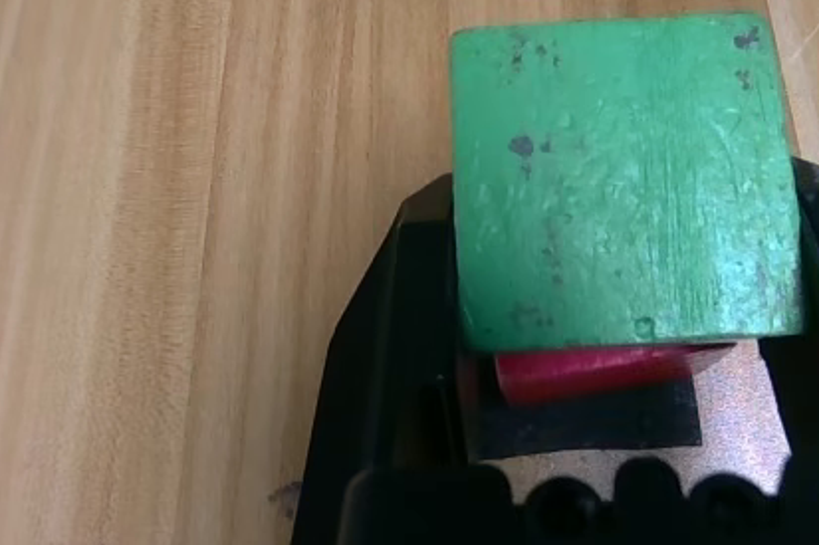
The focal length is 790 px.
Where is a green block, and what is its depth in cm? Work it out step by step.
Position in the image: (629, 211)
Edge pixels: (455, 191), (790, 173)
Apparent span = √((790 - 455)² + (191 - 173)²) = 335 px
True span ≈ 4.1 cm
Distance = focal length · true span / apparent span = 790 · 4.1 / 335 = 9.7 cm
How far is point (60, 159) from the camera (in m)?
0.188
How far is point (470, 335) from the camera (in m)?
0.093
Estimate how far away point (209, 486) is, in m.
0.156
